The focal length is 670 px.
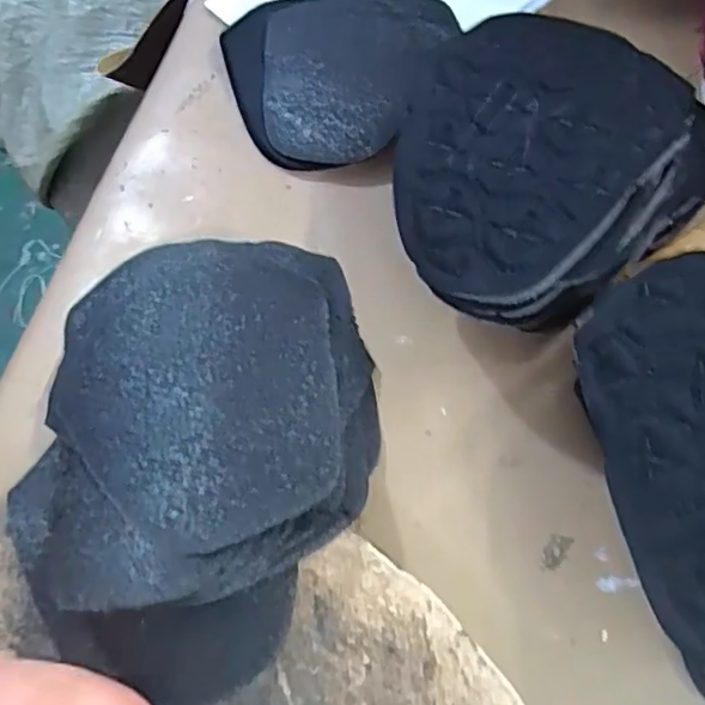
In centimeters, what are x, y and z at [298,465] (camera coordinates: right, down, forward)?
(-1.5, 3.1, 21.6)

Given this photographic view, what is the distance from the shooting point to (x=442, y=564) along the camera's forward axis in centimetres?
22.5

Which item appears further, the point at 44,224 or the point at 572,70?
the point at 44,224

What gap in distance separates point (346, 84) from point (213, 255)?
3.94 inches

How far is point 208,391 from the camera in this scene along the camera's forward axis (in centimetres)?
23.1

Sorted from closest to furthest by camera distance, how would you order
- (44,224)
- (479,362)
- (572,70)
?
(572,70) → (479,362) → (44,224)

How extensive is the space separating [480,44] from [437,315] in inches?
4.13

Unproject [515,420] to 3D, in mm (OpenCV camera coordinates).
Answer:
(59, 22, 244)

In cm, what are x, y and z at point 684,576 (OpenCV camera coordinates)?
(8.5, 5.4, 17.9)

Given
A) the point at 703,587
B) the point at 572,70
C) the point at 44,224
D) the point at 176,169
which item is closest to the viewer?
the point at 703,587

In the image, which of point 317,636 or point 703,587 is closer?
point 703,587

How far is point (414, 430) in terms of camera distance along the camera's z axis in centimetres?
24.8

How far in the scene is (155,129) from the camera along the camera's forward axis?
30.9 cm

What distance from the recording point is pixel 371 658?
21.1 centimetres

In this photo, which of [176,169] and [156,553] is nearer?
[156,553]

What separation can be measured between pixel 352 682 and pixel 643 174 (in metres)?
0.169

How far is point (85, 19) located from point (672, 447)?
0.762 meters

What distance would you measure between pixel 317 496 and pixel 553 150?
0.131 m

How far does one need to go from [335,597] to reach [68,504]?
0.086m

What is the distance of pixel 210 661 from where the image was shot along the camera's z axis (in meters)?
0.216

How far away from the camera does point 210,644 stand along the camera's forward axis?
0.217 m

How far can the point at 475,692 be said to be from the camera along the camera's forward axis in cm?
20.4

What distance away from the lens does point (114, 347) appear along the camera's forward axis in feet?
0.825
